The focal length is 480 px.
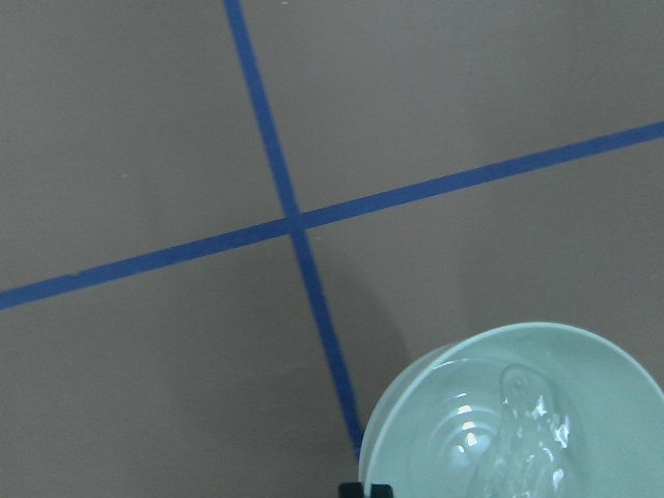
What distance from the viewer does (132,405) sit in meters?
0.29

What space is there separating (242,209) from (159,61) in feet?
0.35

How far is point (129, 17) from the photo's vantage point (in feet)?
0.99

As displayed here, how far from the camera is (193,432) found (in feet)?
0.94

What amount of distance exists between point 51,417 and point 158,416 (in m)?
0.06

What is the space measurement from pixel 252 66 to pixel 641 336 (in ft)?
0.96

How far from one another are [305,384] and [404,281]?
0.09 metres

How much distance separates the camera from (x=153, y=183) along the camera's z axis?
296 millimetres

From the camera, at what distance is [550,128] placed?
0.30m

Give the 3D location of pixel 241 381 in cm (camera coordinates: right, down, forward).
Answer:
(-5.5, 7.9, 29.0)

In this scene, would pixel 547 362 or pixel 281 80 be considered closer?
pixel 547 362

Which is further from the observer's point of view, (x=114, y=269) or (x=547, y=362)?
(x=114, y=269)

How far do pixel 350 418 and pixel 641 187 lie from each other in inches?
9.10

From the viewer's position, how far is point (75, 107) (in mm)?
299

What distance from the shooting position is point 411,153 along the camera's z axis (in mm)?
300

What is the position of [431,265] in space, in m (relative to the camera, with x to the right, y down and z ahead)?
(0.061, 0.009, 0.296)

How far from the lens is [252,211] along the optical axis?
0.972ft

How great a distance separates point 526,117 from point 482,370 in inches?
6.42

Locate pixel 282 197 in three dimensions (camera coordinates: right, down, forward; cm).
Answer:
(-3.0, -3.3, 29.7)

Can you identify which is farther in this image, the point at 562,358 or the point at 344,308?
the point at 344,308

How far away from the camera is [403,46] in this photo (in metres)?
0.30
